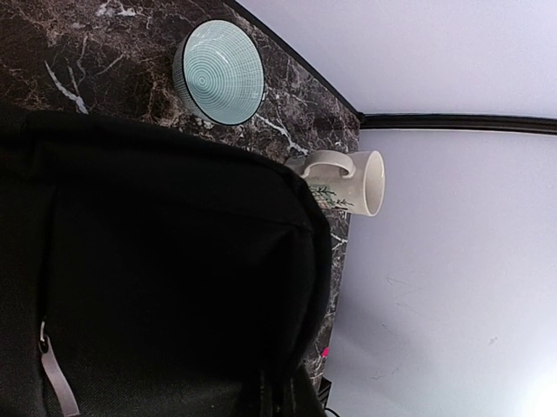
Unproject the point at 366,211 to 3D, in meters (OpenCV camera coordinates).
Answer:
(0.129, 0.003, 0.388)

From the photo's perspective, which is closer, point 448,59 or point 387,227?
point 448,59

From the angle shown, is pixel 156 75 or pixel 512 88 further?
pixel 512 88

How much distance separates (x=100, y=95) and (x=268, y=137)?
24.8 centimetres

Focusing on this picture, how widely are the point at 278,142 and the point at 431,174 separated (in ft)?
1.438

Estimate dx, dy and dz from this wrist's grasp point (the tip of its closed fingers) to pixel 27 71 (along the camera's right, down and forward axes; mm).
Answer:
(-201, -166, 76)

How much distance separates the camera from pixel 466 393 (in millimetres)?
511

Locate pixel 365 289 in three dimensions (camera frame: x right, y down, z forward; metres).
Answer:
(0.242, 0.204, 0.716)

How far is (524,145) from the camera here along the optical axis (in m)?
0.516

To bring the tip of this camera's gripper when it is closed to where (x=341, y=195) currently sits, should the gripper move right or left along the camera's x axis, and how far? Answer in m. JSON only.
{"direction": "right", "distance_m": 0.091}

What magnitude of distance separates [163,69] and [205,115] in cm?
8.2

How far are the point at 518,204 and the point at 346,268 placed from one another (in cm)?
46.6

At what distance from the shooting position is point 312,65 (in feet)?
1.723

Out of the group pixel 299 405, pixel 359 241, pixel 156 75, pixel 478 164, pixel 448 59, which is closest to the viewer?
pixel 299 405

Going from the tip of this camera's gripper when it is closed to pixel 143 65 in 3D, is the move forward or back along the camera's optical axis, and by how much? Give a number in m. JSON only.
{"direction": "forward", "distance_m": 0.163}

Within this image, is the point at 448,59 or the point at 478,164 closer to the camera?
the point at 448,59

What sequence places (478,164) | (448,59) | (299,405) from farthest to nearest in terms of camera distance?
(478,164) > (448,59) > (299,405)

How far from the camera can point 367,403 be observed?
65.3 cm

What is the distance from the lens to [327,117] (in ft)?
1.839

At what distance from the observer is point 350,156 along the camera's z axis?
38.9cm

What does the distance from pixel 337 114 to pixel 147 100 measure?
427 millimetres

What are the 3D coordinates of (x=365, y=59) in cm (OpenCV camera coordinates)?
(16.8, -26.9, 47.1)

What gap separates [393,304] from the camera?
0.667 m

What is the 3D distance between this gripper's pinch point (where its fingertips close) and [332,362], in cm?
75.9

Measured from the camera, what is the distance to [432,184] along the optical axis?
652 mm

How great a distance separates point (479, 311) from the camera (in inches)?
21.26

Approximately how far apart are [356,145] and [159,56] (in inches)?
20.87
